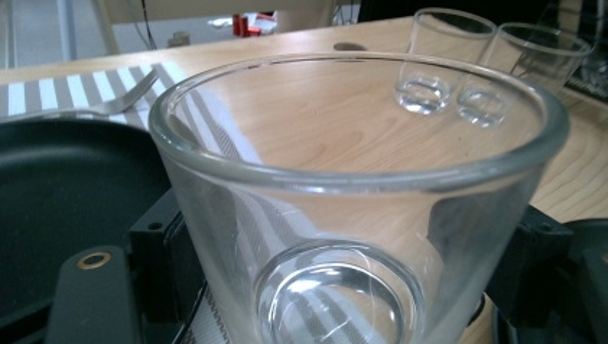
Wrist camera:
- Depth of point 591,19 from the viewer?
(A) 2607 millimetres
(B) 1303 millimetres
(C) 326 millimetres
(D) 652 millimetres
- C
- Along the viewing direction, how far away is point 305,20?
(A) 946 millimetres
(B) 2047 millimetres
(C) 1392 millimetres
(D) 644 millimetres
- B
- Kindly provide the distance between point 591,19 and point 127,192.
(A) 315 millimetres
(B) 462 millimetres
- B
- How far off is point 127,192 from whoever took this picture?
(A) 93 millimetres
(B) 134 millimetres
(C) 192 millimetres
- C
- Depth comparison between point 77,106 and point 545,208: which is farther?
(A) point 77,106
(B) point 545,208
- A
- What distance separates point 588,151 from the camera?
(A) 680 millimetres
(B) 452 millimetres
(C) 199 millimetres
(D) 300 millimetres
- D
